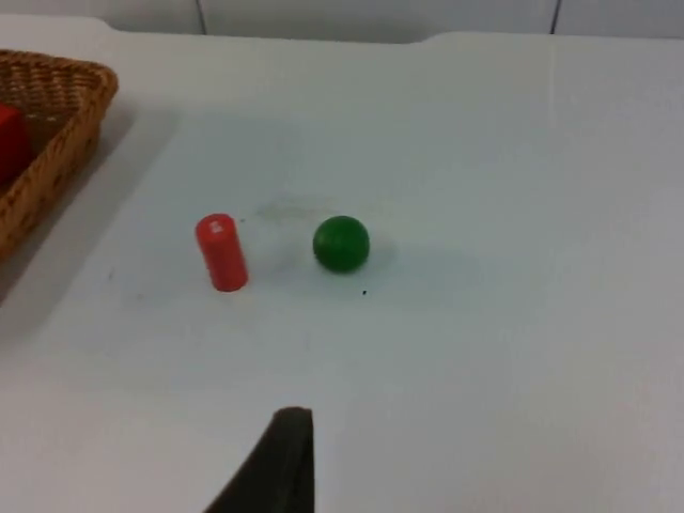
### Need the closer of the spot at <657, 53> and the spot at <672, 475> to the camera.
the spot at <672, 475>

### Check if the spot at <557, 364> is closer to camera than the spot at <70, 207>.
yes

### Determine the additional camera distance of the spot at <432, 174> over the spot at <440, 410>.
154 mm

